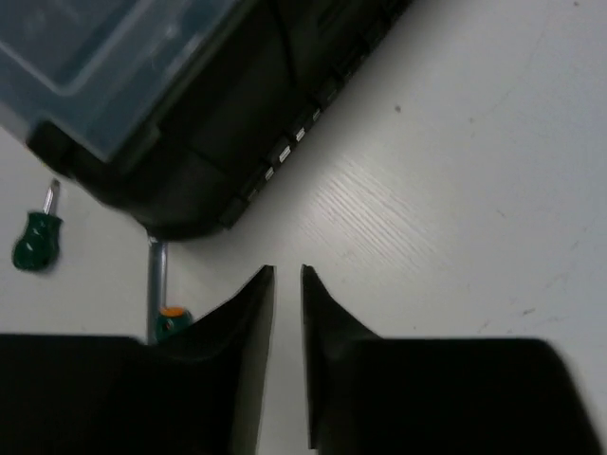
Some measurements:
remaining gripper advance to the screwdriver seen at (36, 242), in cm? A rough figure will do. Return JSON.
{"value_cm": 14}
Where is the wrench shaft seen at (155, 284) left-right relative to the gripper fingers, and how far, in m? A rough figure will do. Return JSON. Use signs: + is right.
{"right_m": -0.15}
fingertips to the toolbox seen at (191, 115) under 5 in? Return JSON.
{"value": true}
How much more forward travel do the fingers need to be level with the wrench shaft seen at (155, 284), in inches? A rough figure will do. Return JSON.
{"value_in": 4}
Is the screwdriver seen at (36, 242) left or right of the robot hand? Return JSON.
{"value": "left"}
